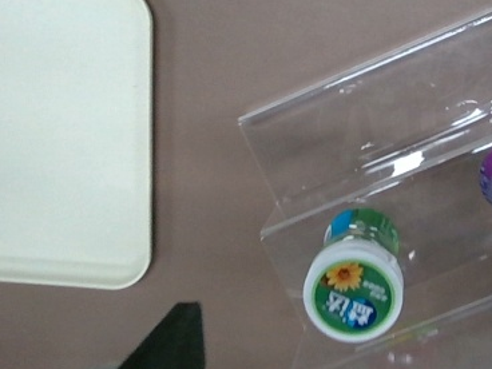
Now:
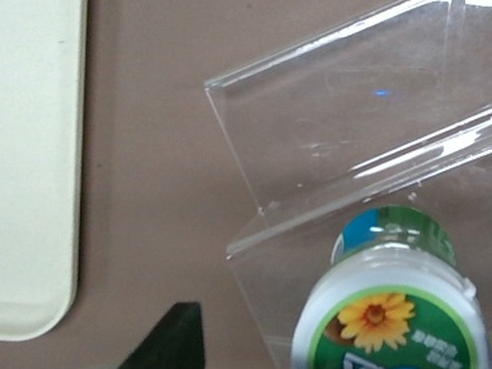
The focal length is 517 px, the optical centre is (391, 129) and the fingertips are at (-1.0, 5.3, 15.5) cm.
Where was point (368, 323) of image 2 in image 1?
[341, 277]
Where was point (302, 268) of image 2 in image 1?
[308, 243]
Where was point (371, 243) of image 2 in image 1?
[346, 234]
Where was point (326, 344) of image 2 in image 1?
[320, 287]
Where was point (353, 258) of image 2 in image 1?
[335, 244]
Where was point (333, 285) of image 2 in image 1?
[323, 259]
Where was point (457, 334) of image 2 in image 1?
[385, 283]
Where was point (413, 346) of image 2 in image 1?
[363, 289]
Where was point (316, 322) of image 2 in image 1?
[314, 277]
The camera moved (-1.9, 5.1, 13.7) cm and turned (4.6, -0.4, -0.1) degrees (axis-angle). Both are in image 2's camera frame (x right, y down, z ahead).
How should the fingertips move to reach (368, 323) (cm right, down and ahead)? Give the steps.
Same point in image 1: (341, 277)
Lens distortion: small
With the camera's turn undone = (341, 277) rotated by (-4.6, 0.4, 0.1) degrees = (343, 323)
Disparity in x = 343 - 368 = -25 px
Pixels from centre = 343 - 391 = -48 px
Depth = (focal length × move right - pixels from centre × move ahead) / disparity = (517 × (-1.9) - (-48) × 13.7) / (-25) = (-982.3 - (-657.6)) / (-25) = -324.7 / (-25) = 13.0 cm
Right of the camera = (x - centre x) × depth / focal length = (368 - 391) × 13.0 / 517 = -0.6 cm
Down from the camera = (y - centre y) × depth / focal length = (323 - 129) × 13.0 / 517 = 4.9 cm
Offset = (right, down, depth) - fingertips = (-0.6, 4.9, 13.0) - (-1.0, 5.3, 15.5) = (0.4, -0.4, -2.5) cm
Between the fingers? yes
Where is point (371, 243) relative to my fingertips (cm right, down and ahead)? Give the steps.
Same point in image 1: (346, 234)
Lens distortion: small
With the camera's turn undone = (346, 234) rotated by (-4.6, 0.4, 0.1) degrees = (349, 278)
Disparity in y = 278 - 243 = 35 px
Pixels from centre = 278 - 129 = 149 px
Depth = (focal length × move down - pixels from centre × move ahead) / disparity = (517 × 5.1 - 149 × 13.7) / 35 = (2636.7 - 2041.3) / 35 = 595.4 / 35 = 17.0 cm
Right of the camera = (x - centre x) × depth / focal length = (371 - 391) × 17.0 / 517 = -0.7 cm
Down from the camera = (y - centre y) × depth / focal length = (243 - 129) × 17.0 / 517 = 3.7 cm
Offset = (right, down, depth) - fingertips = (-0.7, 3.7, 17.0) - (-1.0, 5.3, 15.5) = (0.3, -1.6, 1.5) cm
Between the fingers? no
